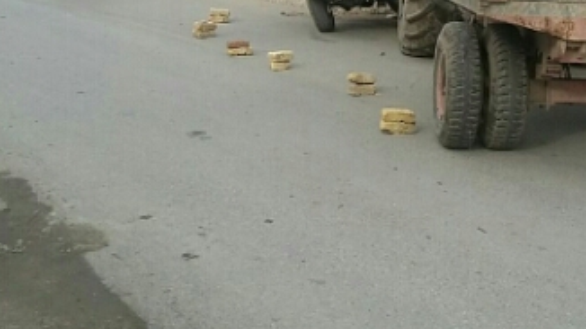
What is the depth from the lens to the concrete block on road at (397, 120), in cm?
741.8
